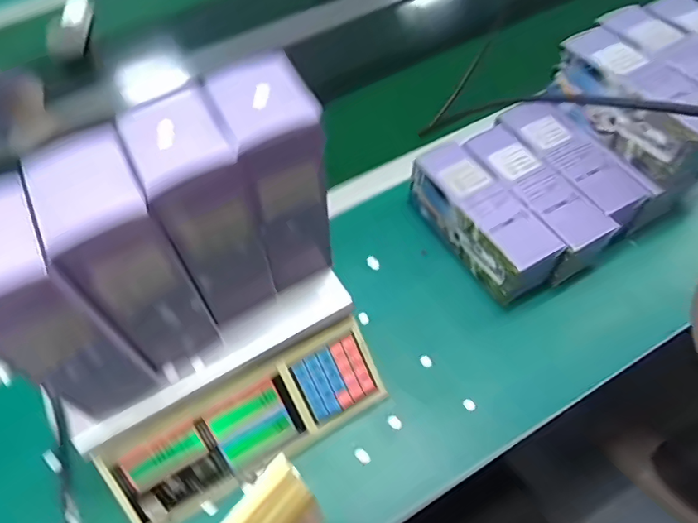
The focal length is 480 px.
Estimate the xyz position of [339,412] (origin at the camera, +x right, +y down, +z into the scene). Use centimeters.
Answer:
(-1.1, 15.4, 49.3)

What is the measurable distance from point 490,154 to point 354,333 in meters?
0.285

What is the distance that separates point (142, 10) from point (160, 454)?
0.942 metres

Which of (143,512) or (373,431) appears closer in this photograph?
(143,512)

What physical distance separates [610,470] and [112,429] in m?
1.025

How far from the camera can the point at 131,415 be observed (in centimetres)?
42.4

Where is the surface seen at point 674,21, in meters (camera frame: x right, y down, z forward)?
(0.390, -0.289, 0.609)

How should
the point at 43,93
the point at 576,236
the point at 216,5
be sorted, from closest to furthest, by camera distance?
1. the point at 576,236
2. the point at 43,93
3. the point at 216,5

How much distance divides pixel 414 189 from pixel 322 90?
5.678ft

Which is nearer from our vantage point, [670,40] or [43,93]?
[670,40]

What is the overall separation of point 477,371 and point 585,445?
660mm

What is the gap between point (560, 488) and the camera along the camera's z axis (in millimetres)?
1072

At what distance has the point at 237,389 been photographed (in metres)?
0.462

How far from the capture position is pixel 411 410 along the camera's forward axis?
0.521 metres

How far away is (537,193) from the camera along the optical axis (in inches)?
22.44

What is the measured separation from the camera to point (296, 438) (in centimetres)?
47.8

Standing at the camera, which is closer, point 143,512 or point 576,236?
point 143,512

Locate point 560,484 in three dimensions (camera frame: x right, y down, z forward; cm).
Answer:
(45.2, 48.1, 107.4)

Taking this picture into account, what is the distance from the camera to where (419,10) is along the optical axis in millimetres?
1805

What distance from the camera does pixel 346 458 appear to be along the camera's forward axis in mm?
486

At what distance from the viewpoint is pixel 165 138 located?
1.056ft

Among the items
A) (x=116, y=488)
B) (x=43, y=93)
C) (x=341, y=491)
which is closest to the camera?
(x=116, y=488)

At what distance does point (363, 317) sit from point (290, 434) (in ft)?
0.525
